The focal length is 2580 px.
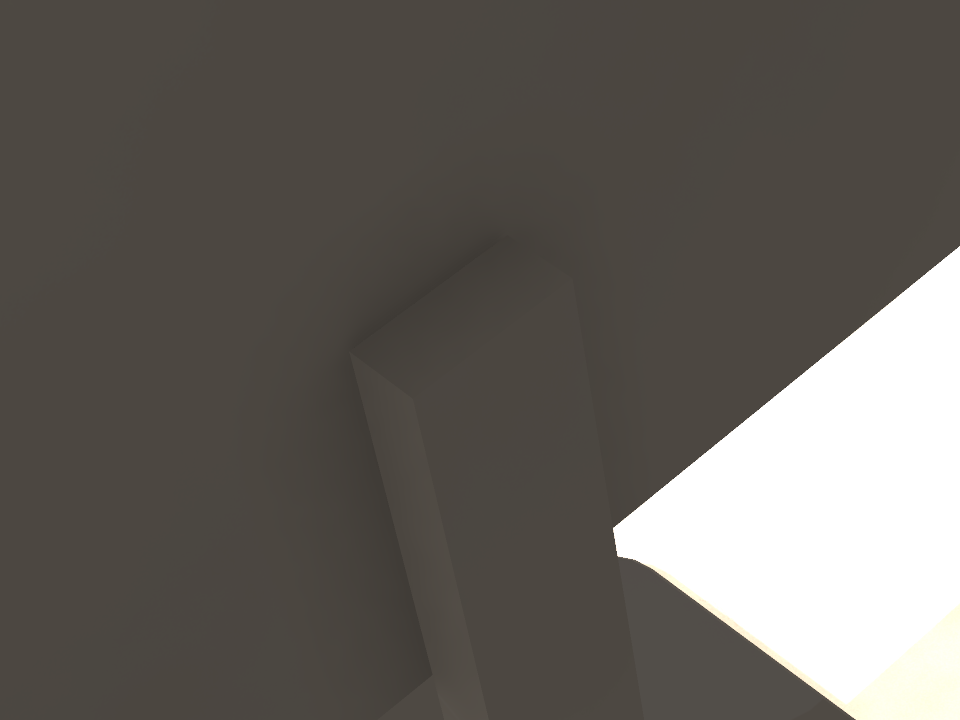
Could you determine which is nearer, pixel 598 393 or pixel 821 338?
pixel 598 393

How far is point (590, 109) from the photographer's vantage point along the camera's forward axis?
2.221 ft

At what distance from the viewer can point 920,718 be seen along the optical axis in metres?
0.889

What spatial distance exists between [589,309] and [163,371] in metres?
0.152

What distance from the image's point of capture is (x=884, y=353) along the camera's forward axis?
3.308 ft

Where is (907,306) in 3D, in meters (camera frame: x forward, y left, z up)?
(1.024, -0.170, 0.021)

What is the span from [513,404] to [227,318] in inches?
3.50

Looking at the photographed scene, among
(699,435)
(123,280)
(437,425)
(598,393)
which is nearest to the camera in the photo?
(123,280)

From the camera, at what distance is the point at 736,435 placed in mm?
990

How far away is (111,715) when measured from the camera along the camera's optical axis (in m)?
0.664

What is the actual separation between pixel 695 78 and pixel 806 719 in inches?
10.85

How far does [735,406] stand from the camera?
800 mm

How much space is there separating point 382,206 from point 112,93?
0.325 ft

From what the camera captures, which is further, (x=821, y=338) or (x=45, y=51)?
(x=821, y=338)

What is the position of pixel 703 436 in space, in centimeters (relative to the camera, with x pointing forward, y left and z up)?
(79.5, -6.9, -2.4)

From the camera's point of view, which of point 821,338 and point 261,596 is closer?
point 261,596

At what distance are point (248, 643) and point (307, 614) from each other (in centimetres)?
2.0

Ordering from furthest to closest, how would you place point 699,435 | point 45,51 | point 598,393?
1. point 699,435
2. point 598,393
3. point 45,51

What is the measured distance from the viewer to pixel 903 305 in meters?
1.025

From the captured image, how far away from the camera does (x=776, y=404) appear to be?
3.274 ft

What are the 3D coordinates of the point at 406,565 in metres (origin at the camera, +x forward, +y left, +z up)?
(0.716, 0.020, -0.057)

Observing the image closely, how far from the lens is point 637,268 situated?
2.385 feet

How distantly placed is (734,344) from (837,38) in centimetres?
10.1
